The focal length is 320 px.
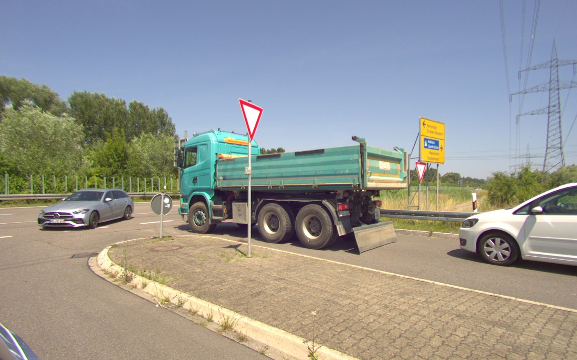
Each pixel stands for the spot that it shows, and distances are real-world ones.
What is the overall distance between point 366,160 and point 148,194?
2415 cm

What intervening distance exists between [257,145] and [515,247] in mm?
8392

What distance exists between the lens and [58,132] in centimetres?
2564

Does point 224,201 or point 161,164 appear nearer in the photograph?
point 224,201

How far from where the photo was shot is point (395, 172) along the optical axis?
8.60 metres

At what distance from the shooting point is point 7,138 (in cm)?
2261

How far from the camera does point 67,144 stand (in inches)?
982

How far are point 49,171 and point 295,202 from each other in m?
22.2

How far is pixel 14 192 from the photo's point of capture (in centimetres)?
2101

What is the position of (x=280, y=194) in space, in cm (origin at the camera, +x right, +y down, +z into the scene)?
(-22, 42, 931)

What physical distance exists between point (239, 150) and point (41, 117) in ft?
71.5

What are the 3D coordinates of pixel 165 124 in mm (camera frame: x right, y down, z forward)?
(-29016, -12914, 75885)

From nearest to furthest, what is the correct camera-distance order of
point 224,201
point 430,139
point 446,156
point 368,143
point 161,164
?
point 368,143 → point 224,201 → point 430,139 → point 446,156 → point 161,164

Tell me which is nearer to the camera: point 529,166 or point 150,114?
point 529,166

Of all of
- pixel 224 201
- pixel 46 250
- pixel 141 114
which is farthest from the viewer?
pixel 141 114

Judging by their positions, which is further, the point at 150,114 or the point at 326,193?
the point at 150,114

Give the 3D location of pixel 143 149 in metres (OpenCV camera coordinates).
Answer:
(-14.83, -3.01, 32.70)

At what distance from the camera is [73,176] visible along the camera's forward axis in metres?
24.6

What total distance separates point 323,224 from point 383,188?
1653mm

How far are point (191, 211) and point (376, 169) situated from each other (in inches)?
248

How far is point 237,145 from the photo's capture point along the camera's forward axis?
11315 millimetres

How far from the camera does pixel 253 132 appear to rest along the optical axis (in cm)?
643

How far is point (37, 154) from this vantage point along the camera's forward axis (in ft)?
74.4
